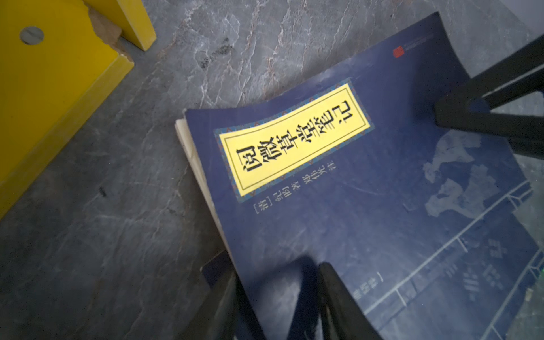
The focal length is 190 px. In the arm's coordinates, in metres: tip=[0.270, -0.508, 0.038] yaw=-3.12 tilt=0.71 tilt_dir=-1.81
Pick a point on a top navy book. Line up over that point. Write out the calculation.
Top navy book: pixel (353, 191)
Going straight down, the gripper lands at: (274, 278)
Gap right in the picture ≈ 0.046 m
Gap up in the picture ≈ 0.040 m
Picture right, in the arm's axes = (cos(yaw), sin(yaw)) = (cos(-3.12), sin(-3.12)) = (-1.000, -0.022)
Picture up, in the arm's axes = (-sin(yaw), cos(yaw)) = (0.022, -1.000)
Move = gap right * picture right + gap up * picture up = 0.046 * (-1.000, -0.022) + 0.040 * (0.022, -1.000) = (-0.045, -0.041) m
Target = tip + move = (0.270, -0.508) + (-0.045, -0.041) = (0.225, -0.549) m
Length of the move = sqrt((-0.045)^2 + (-0.041)^2) = 0.061 m
Lined up before the move (within 0.02 m)? 0.061 >= 0.02, so no
